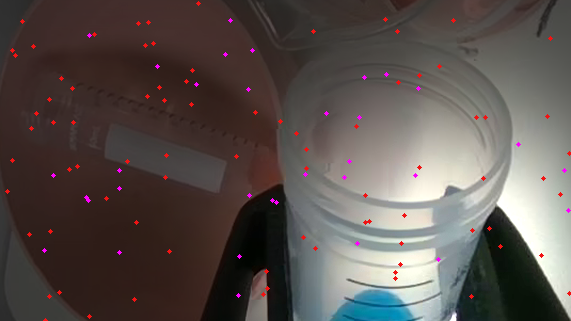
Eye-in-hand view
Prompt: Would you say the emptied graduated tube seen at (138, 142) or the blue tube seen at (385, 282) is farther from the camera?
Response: the emptied graduated tube

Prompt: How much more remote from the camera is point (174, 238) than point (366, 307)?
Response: 22.3 centimeters

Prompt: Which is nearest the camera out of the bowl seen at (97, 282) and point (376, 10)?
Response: point (376, 10)

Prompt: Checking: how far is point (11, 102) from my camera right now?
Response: 29.9 centimeters

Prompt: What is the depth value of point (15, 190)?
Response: 30.5 centimeters

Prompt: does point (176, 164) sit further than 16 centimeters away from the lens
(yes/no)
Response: yes

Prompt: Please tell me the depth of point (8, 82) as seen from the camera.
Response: 29.6 centimeters

